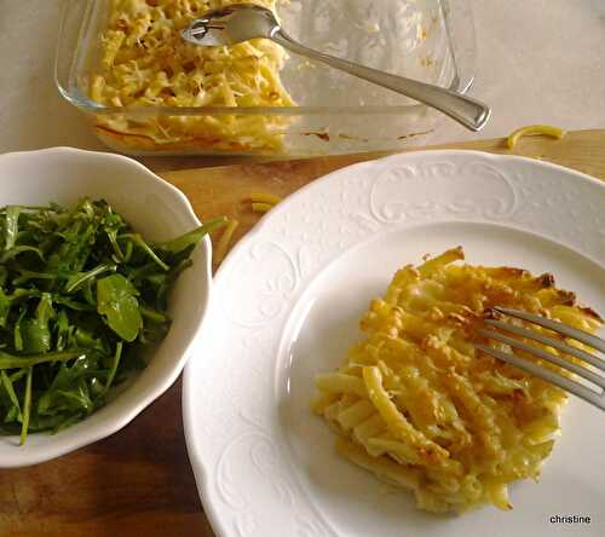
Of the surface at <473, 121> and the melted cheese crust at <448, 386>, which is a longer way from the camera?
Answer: the surface at <473, 121>
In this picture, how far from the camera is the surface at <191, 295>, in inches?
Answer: 17.3 inches
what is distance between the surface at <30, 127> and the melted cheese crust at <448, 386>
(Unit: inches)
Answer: 13.7 inches
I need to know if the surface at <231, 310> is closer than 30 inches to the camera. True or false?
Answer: true
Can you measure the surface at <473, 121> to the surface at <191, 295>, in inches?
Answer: 7.2 inches
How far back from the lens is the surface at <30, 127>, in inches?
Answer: 25.1 inches
